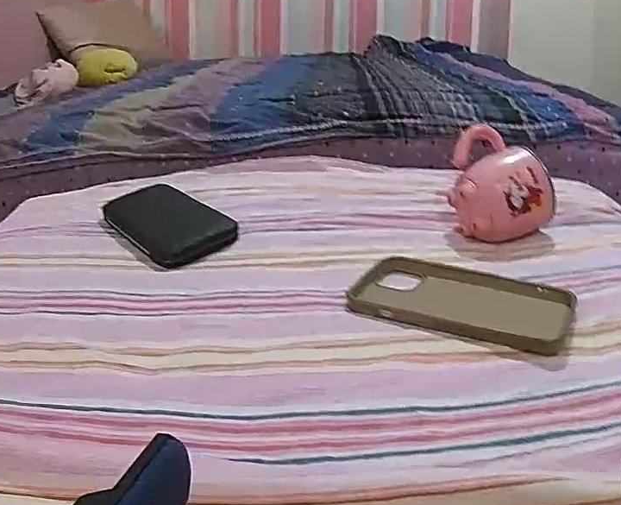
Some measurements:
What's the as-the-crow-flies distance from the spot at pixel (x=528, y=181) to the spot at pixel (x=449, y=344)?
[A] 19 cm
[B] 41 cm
[A] 19 cm

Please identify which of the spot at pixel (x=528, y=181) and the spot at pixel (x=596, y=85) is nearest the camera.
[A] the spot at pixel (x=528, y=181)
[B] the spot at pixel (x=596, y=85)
[A] the spot at pixel (x=528, y=181)

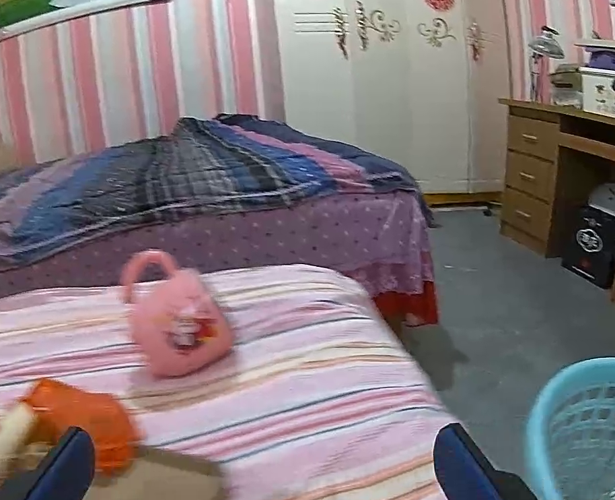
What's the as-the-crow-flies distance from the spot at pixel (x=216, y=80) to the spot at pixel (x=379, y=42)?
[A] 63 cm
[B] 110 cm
[B] 110 cm

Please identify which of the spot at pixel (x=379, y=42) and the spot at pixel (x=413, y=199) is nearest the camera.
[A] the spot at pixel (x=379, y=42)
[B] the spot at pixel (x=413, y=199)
[B] the spot at pixel (x=413, y=199)

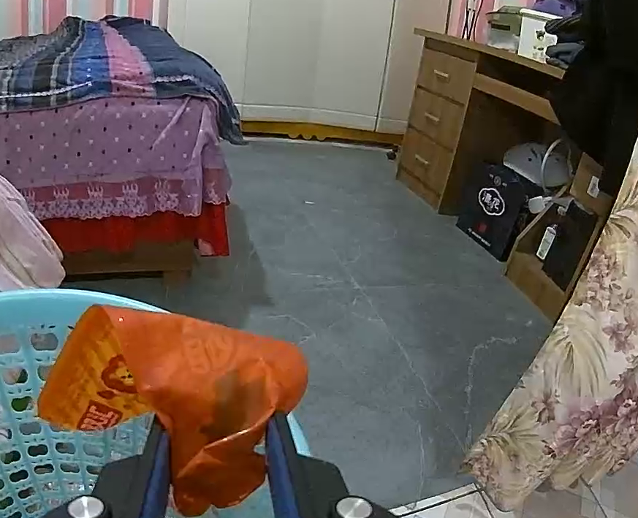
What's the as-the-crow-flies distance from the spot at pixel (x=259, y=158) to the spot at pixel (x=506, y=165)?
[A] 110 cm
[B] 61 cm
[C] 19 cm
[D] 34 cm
[A] 110 cm

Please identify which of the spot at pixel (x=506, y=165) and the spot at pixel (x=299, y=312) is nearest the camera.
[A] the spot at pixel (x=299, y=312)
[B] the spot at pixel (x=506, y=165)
[A] the spot at pixel (x=299, y=312)

